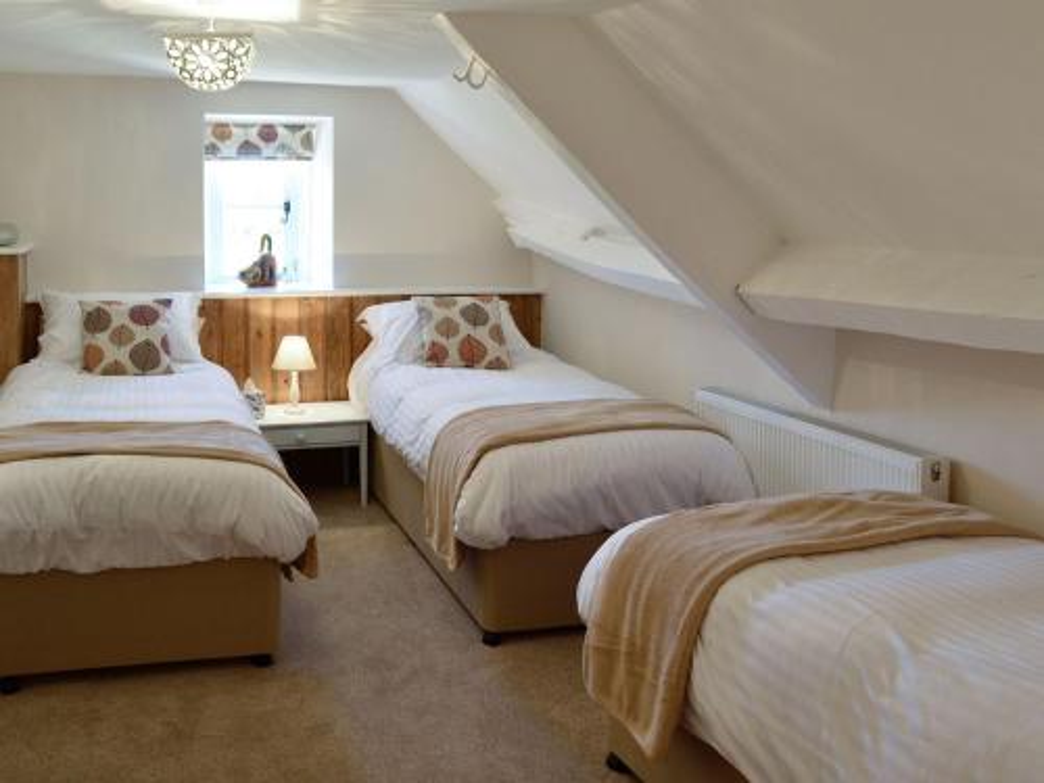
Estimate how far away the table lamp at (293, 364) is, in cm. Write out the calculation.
Endpoints: (281, 339), (301, 410)
Actual span ≈ 33.0 cm
Apparent span = √((301 − 281)² + (410 − 339)²) = 74 px
Focal length ≈ 1340 px
Distance from the camera = focal length × actual span / apparent span = 1340 × 33.0 / 74 = 597.6 cm
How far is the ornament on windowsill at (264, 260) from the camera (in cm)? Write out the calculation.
Endpoints: (264, 233), (264, 287)
Actual span ≈ 25.3 cm
Apparent span = 287 − 233 = 54 px
Distance from the camera = focal length × actual span / apparent span = 1340 × 25.3 / 54 = 627.8 cm
